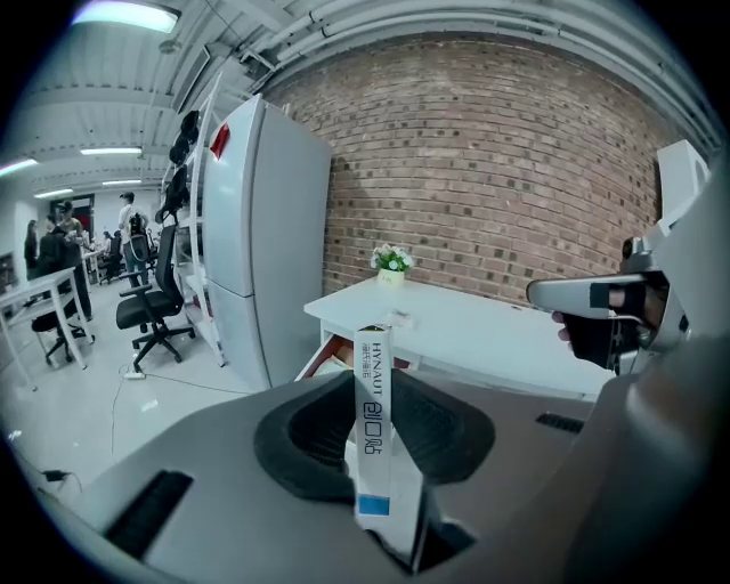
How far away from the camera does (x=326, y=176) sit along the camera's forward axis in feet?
2.915

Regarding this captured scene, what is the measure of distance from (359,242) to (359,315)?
2.089ft

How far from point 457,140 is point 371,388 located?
1.080 meters

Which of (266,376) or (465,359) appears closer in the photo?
(465,359)

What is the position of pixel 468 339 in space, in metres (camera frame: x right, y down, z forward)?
(0.269, 0.129, 0.408)

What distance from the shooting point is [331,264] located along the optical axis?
1.135 m

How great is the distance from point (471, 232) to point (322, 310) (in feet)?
2.545

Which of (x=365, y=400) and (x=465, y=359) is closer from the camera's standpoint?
(x=365, y=400)

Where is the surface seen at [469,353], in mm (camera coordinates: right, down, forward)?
(239, 146, 353)

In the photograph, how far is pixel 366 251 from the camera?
1.006m

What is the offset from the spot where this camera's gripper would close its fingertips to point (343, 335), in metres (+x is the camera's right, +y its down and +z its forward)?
(-0.079, 0.090, 0.418)

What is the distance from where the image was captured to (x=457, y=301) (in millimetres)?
680

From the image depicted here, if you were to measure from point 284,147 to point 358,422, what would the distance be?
949 mm

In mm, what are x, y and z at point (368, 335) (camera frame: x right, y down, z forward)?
(1, 28, 104)

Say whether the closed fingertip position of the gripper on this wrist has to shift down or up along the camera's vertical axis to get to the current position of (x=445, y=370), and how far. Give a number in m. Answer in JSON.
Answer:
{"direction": "down", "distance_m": 0.125}

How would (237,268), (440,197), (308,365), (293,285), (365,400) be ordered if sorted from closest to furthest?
(365,400)
(308,365)
(237,268)
(440,197)
(293,285)

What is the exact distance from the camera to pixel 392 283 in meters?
0.753

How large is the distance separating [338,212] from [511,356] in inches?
42.78

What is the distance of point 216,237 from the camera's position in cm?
66.0

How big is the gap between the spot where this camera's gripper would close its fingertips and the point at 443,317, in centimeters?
47.4

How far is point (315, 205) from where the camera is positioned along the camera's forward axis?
0.881m

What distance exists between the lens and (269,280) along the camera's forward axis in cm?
74.4

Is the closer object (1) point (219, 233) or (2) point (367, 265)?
(1) point (219, 233)

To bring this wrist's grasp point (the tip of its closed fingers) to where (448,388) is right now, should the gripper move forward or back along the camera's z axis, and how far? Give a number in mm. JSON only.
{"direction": "back", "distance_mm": 41}

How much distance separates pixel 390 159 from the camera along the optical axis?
2.646 feet

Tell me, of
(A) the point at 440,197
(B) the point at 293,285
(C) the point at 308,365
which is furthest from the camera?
(B) the point at 293,285

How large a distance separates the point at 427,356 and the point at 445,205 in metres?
0.752
